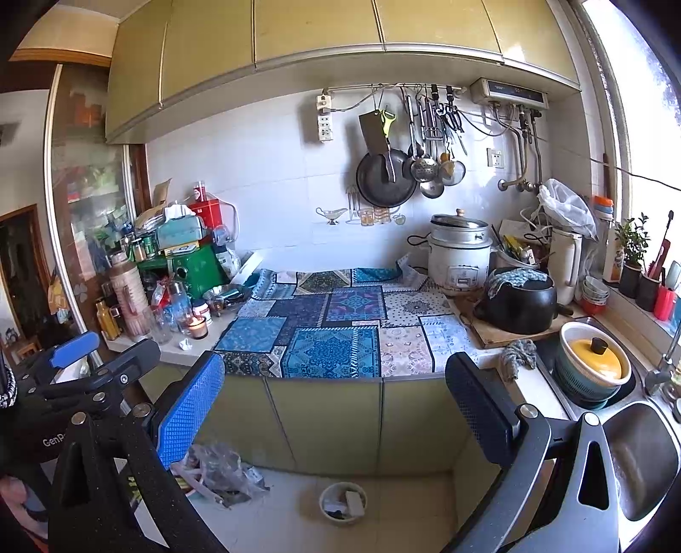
Estimate how far pixel <465, 113> lies from pixel <290, 168> in the physical scene.
=> 30.2 inches.
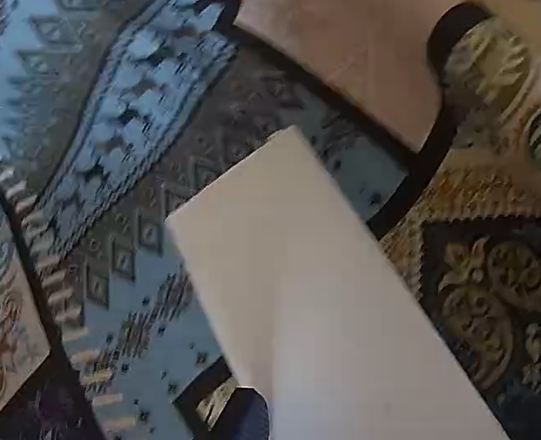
Estimate how far pixel <264, 383> lies from pixel <103, 255> in the physical scene.
=> 2.9 inches.
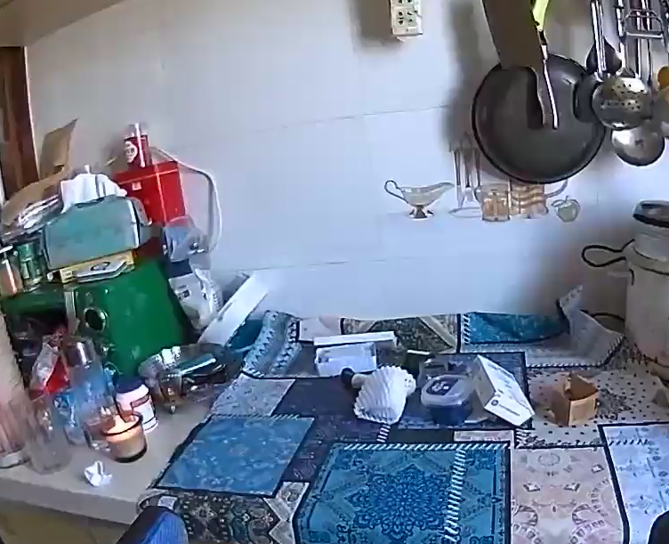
Estimate how far pixel <297, 81> lies from pixel <105, 491> in the physical scene.
=> 31.1 inches.
